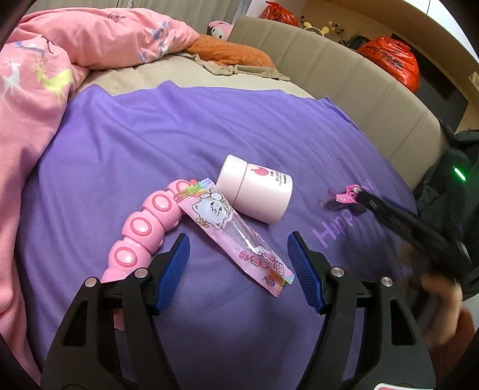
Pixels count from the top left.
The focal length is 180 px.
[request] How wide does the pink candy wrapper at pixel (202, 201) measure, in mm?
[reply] Just about 28 mm.
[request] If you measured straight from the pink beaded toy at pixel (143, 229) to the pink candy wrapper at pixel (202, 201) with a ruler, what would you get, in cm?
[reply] It comes to 5.0 cm.
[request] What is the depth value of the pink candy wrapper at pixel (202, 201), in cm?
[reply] The pink candy wrapper at pixel (202, 201) sits about 14.1 cm away.
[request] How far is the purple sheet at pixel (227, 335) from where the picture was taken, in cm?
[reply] It's about 10.1 cm away.
